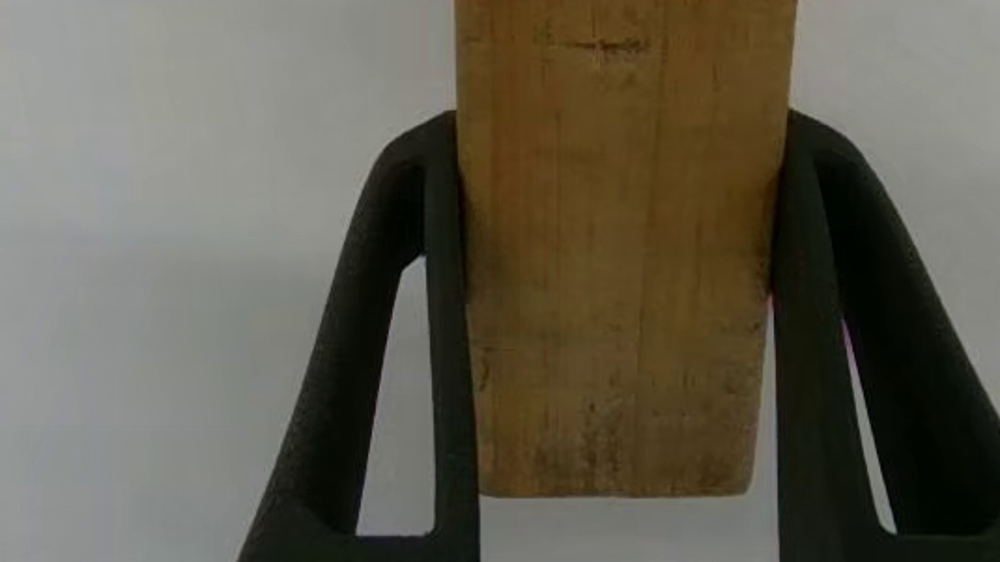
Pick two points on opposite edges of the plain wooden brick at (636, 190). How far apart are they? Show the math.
Real size ≈ 3.3 cm
Edge pixels: (460, 190), (776, 190)
Size in pixels = 776 - 460 = 316 px
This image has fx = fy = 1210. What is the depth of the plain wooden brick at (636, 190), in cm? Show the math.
Depth = focal length × real size / size in pixels = 1210 × 3.3 / 316 = 12.6 cm
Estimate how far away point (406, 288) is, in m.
0.186
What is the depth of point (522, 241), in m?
0.127
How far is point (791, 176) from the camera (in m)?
0.122
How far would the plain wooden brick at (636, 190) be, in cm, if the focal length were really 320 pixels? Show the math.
Depth = focal length × real size / size in pixels = 320 × 3.3 / 316 = 3.3 cm
